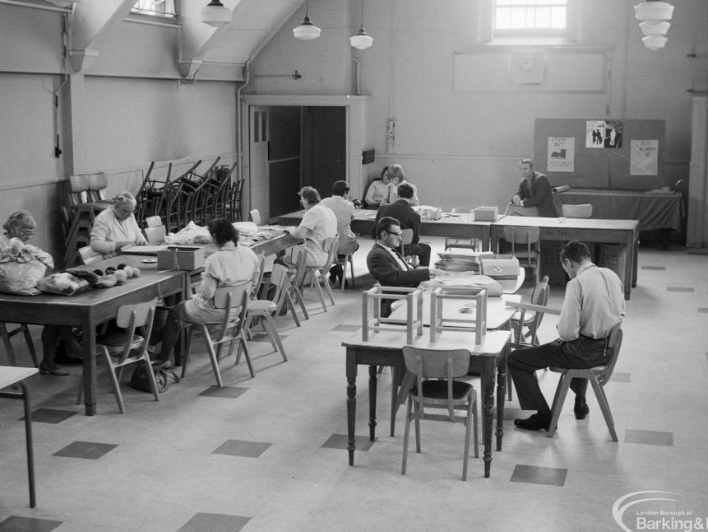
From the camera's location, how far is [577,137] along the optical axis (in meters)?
14.1

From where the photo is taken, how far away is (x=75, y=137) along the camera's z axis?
11348 millimetres

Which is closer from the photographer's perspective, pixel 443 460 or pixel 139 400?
pixel 443 460

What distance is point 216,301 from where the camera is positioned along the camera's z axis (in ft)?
23.9

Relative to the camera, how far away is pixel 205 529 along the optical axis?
4906 mm

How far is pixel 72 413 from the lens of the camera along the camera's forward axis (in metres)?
6.71

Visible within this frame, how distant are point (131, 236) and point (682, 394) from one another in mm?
4886

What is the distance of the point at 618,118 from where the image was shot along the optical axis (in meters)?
14.2

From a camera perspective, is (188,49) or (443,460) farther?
(188,49)

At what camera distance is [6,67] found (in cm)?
1009

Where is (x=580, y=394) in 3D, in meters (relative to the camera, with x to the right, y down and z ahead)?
(1.49, 0.85, 6.50)

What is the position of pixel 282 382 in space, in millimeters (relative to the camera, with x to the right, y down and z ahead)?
(-536, 872, 7447)

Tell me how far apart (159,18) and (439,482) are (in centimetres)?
932

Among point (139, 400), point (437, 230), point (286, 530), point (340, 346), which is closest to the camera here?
point (286, 530)

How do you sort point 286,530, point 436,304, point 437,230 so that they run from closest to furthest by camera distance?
1. point 286,530
2. point 436,304
3. point 437,230

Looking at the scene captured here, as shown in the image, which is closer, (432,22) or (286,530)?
(286,530)

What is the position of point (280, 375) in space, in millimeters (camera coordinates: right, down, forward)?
(-561, 842, 7623)

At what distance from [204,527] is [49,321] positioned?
2.30m

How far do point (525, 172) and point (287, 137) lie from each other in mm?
6368

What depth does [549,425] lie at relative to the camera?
247 inches

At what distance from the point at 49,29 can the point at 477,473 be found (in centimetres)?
751

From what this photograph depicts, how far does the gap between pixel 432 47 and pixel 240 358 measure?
8.21m

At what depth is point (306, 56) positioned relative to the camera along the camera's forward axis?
50.1 ft
